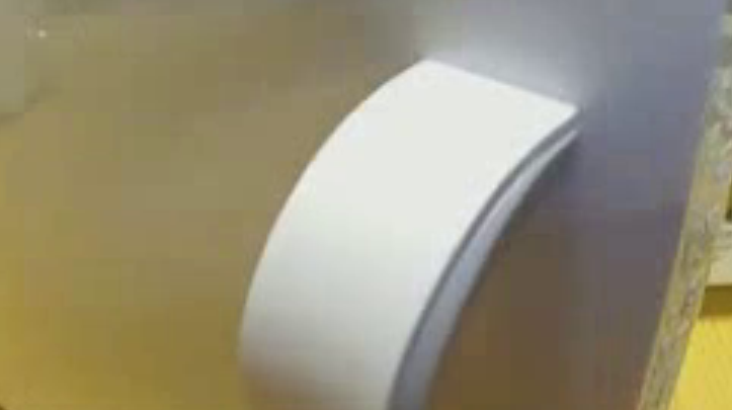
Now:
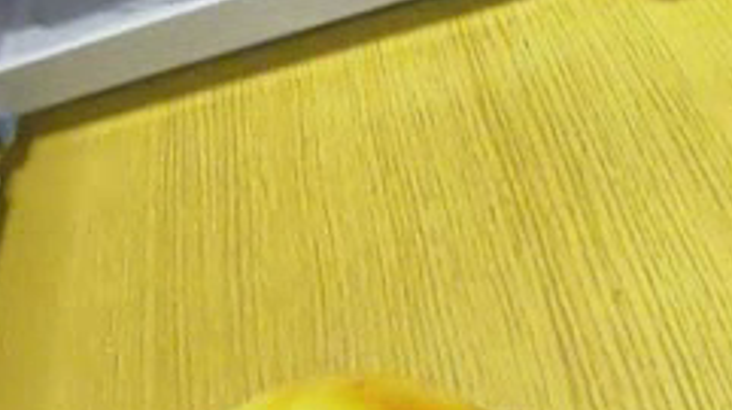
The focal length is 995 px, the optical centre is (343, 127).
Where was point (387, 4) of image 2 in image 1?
hidden
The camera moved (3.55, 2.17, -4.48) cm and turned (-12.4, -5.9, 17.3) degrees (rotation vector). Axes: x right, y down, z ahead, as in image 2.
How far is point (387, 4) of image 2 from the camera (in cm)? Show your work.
Same point in image 1: hidden, so can't triangulate
Depth ≈ 45.2 cm
